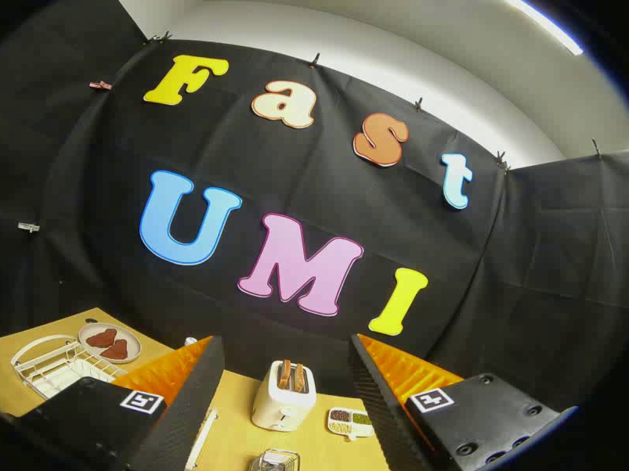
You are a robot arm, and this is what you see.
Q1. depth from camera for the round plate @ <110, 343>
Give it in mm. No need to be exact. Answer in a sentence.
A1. The depth of the round plate @ <110, 343> is 505 mm.

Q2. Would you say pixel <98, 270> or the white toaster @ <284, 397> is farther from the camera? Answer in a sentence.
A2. Comparing pixel <98, 270> with the white toaster @ <284, 397>, the object at greater depth is pixel <98, 270>.

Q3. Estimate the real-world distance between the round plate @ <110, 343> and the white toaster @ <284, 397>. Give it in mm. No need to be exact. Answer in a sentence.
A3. Between the round plate @ <110, 343> and the white toaster @ <284, 397>, the distance is 534 mm.

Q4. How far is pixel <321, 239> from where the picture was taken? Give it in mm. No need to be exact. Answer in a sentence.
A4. Pixel <321, 239> is at a depth of 855 mm.

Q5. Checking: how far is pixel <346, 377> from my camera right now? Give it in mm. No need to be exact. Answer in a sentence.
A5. Pixel <346, 377> is at a depth of 866 mm.

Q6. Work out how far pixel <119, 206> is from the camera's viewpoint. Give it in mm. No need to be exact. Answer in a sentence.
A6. The distance between the camera and pixel <119, 206> comes out to 712 mm.

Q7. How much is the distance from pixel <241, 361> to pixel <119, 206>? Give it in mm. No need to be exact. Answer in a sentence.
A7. The distance of pixel <241, 361> from pixel <119, 206> is about 771 mm.

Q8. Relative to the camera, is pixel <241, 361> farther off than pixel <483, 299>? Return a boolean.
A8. false

